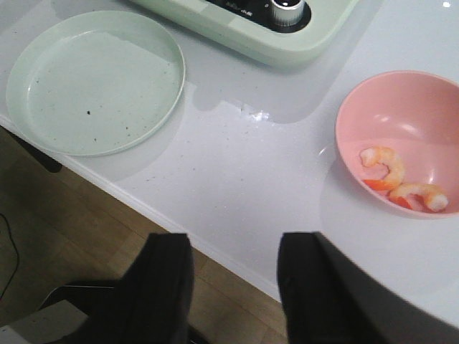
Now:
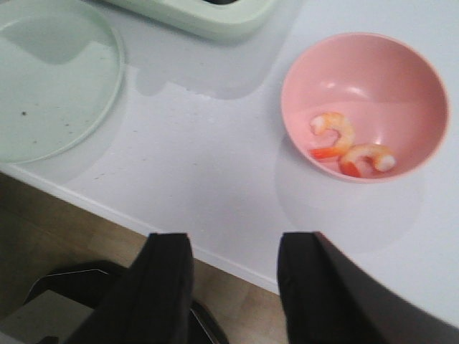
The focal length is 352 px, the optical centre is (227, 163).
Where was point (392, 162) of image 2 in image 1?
[445, 202]
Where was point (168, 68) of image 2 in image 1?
[226, 88]
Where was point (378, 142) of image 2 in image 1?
[429, 182]
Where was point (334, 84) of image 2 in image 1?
[387, 120]
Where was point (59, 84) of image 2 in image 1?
[123, 91]
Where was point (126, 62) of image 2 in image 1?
[186, 79]
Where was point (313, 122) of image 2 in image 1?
[364, 153]
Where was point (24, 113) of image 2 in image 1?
[88, 112]
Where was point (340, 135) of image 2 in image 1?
[390, 171]
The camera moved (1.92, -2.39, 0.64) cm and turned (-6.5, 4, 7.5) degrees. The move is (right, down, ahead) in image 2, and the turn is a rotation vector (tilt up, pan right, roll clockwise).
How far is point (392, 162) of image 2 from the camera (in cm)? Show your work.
Same point in image 1: (445, 202)
Lens distortion: small
Corrected for the turn = (445, 202) rotated by (6.5, -4, -7.5) degrees = (413, 135)
Parallax in y = 135 − 162 = -27 px
Pixels from centre = 135 − 163 = -28 px
Depth = (focal length × move down − pixels from centre × move ahead) / parallax = (352 × (-2.39) − (-28) × 0.64) / (-27) = (-841.28 − (-17.92)) / (-27) = -823.36 / (-27) = 30.5 cm
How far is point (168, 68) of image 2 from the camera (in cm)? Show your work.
Same point in image 1: (226, 88)
Lens distortion: small
Corrected for the turn = (226, 88) rotated by (6.5, -4, -7.5) degrees = (188, 47)
Parallax in y = 47 − 68 = -21 px
Pixels from centre = 47 − 163 = -116 px
Depth = (focal length × move down − pixels from centre × move ahead) / parallax = (352 × (-2.39) − (-116) × 0.64) / (-21) = (-841.28 − (-74.24)) / (-21) = -767.04 / (-21) = 36.5 cm
